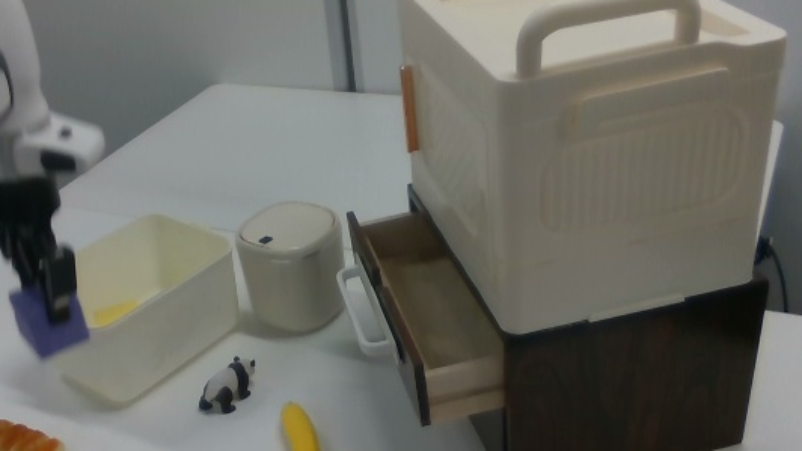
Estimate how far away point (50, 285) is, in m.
0.921
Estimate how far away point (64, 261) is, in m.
0.907
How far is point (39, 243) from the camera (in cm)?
91.0
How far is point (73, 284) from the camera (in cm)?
93.2
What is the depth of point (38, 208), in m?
0.897
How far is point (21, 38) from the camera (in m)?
0.817
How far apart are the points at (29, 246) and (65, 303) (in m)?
0.073
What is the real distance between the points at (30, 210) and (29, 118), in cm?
9.4
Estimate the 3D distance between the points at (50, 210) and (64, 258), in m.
0.051
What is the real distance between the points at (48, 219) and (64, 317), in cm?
11.4
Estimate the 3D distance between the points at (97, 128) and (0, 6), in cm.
14.9
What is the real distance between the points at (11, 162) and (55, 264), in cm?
10.8
